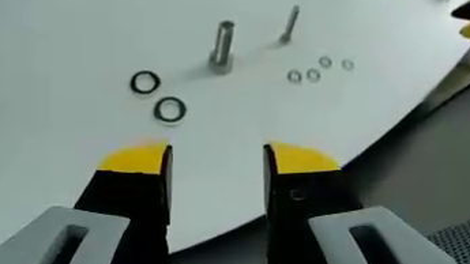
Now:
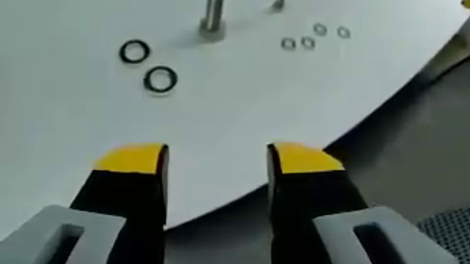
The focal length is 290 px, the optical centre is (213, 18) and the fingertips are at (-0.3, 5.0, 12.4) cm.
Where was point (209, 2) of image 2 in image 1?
[218, 36]
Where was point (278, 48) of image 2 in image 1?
[284, 80]
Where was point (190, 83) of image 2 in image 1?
[198, 114]
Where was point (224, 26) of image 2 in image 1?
[232, 59]
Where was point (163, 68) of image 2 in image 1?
[172, 99]
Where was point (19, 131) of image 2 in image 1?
[27, 151]
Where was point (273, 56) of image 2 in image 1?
[279, 88]
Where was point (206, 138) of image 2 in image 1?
[212, 166]
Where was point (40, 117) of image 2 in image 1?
[49, 140]
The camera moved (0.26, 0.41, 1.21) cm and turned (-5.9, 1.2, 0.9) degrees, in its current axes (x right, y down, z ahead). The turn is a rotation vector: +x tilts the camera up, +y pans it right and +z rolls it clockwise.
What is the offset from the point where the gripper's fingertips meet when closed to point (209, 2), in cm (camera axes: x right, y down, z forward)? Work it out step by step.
Match in image 1: (218, 36)
Lens distortion: small
Corrected for the turn = (218, 36) rotated by (5.9, -1.2, -0.9) degrees = (212, 6)
Disparity in y = 6 - 2 = 4 px, too small to triangulate
Estimated depth ≈ 30.9 cm
Right of the camera = (x - centre x) * depth / focal length = (209 - 213) * 30.9 / 290 = -0.4 cm
Down from the camera = (y - centre y) * depth / focal length = (2 - 18) * 30.9 / 290 = -1.7 cm
Offset = (right, down, depth) - fingertips = (-0.4, -1.7, 30.9) - (-0.3, 5.0, 12.4) = (-0.1, -6.7, 18.5) cm
Would the fingertips close on that exact spot? no
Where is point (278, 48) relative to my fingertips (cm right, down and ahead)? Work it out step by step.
Match in image 1: (284, 80)
Lens distortion: small
Corrected for the turn = (284, 80) rotated by (5.9, -1.2, -0.9) degrees = (277, 48)
Disparity in x = 277 - 278 = -1 px, too small to triangulate
Estimated depth ≈ 34.2 cm
Right of the camera ≈ 7.8 cm
Down from the camera ≈ 3.7 cm
Offset = (right, down, depth) - fingertips = (7.8, 3.7, 34.2) - (-0.3, 5.0, 12.4) = (8.1, -1.3, 21.8) cm
Would the fingertips close on that exact spot? no
